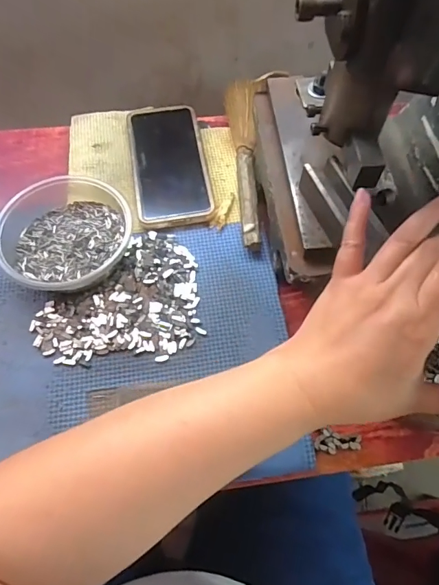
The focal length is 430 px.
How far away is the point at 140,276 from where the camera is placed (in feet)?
1.258

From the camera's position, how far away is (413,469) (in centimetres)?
110.9

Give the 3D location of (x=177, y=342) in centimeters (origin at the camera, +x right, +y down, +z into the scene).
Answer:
(-3.6, 4.3, 37.1)

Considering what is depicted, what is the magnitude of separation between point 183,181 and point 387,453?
12.56 inches

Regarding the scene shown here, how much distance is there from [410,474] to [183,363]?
39.55 inches

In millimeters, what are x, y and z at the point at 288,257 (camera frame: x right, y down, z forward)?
(56, -28, 338)

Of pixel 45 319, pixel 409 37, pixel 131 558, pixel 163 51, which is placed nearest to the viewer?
pixel 409 37

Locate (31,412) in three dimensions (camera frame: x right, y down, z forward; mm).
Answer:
(-149, 95, 348)

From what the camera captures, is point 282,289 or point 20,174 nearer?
point 282,289

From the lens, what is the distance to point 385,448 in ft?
1.133

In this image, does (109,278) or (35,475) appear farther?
(109,278)

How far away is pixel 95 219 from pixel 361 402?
0.284 meters

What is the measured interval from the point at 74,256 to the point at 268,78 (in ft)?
0.831

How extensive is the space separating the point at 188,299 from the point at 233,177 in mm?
153

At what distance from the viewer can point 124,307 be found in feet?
1.231

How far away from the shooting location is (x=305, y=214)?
0.338 metres

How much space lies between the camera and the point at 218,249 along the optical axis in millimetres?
415

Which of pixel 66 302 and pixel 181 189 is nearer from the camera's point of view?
pixel 66 302

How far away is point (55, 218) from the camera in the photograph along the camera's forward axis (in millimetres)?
406

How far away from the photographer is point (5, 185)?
46.1cm

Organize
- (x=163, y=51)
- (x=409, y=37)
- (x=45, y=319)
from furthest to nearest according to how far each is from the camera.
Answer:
(x=163, y=51) → (x=45, y=319) → (x=409, y=37)

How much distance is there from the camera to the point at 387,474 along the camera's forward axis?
1033mm

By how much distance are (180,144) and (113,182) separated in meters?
0.084
